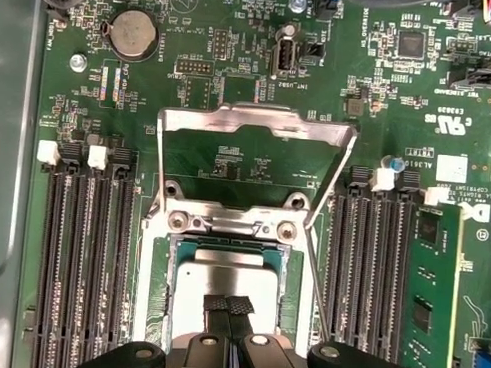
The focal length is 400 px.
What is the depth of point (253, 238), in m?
0.17
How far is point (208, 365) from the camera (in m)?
0.09
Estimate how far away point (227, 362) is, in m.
0.10
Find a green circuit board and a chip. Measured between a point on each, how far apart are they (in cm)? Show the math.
Green circuit board: pixel (375, 71), depth ≈ 17.3 cm
Chip: pixel (411, 39), depth ≈ 17.3 cm
Difference across the image ≈ 2.1 cm
Depth difference = 17.3 - 17.3 = 0.0 cm
Straight-line distance = √(difference across the image² + depth difference²) = √(2.1² + 0.0²) = 2.1 cm
